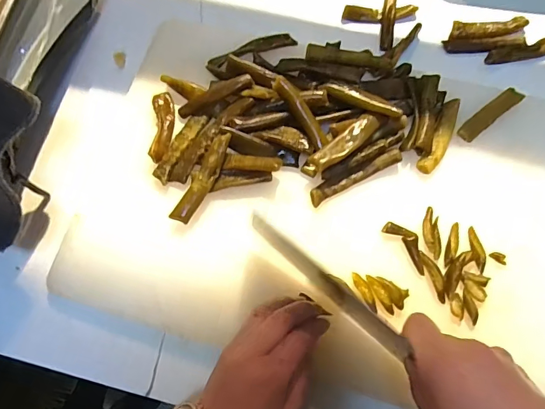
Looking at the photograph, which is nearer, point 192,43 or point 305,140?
point 305,140

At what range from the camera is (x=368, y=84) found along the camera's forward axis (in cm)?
43.9

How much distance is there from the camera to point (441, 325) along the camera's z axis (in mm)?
376

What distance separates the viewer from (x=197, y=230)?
40.0cm

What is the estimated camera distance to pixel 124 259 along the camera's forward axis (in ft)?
1.311

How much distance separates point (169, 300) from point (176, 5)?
0.347 metres

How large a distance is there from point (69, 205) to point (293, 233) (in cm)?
23.1

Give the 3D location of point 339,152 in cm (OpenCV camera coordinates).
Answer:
(6.3, -4.9, 40.0)

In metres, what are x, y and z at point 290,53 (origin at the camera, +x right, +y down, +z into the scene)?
(0.019, -0.161, 0.453)

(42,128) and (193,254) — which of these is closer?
(193,254)

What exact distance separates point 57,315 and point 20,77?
0.229 metres

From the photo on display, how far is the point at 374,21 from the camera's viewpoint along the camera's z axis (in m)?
0.496

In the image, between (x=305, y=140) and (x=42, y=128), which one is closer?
(x=305, y=140)

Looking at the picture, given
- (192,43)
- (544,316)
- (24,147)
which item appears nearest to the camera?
(544,316)

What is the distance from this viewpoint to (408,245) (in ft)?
1.284

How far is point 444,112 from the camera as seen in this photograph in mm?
425

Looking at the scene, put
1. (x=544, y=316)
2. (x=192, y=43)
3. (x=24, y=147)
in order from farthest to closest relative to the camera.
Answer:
(x=192, y=43) → (x=24, y=147) → (x=544, y=316)

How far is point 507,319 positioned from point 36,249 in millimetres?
456

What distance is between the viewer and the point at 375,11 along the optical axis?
1.611ft

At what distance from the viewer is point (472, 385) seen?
0.819 feet

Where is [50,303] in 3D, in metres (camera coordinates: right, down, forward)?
(-0.210, 0.094, 0.404)

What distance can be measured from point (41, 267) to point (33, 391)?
0.259 metres

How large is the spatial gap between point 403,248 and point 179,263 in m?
0.207
